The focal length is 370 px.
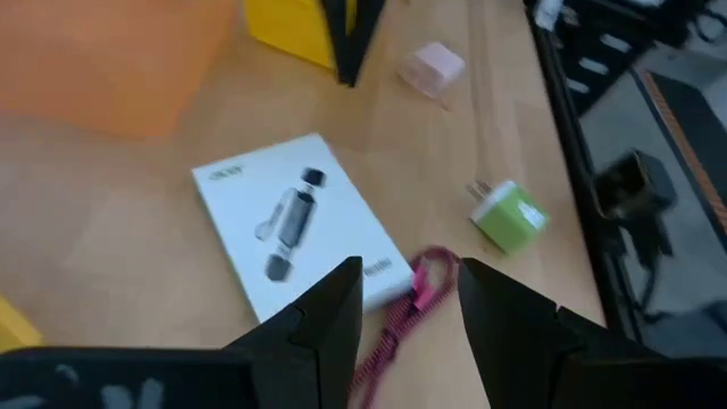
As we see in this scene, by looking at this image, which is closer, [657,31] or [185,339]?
[185,339]

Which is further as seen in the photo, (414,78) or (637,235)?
(414,78)

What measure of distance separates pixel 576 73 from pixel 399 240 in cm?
59.3

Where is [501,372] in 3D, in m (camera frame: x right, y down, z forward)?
(0.028, 0.034, 0.076)

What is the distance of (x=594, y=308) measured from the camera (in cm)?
26.3

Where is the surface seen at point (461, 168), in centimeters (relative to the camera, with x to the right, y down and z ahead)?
(7.7, -3.2, 30.1)

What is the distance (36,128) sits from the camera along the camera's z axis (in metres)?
0.216

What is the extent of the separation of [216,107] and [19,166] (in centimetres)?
11.5

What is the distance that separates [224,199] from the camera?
0.662ft

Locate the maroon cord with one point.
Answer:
(403, 312)

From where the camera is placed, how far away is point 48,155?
0.209 m

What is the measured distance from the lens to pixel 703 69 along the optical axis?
291.0 centimetres

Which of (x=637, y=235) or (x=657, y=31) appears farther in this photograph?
(x=657, y=31)

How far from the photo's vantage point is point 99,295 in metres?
0.176

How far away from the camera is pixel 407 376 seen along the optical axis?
19.6cm

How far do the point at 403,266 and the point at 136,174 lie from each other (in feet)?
0.546

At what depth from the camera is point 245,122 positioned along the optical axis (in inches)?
10.41

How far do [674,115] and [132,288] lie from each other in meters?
3.284
